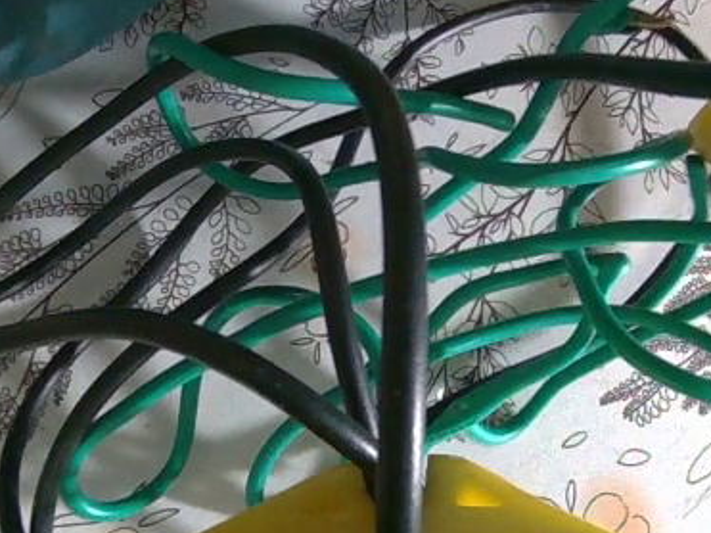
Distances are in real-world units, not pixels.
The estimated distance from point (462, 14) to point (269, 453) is ninety-three millimetres.
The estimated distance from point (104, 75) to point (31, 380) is fifty-seven millimetres.
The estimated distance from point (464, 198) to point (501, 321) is twenty-five millimetres.
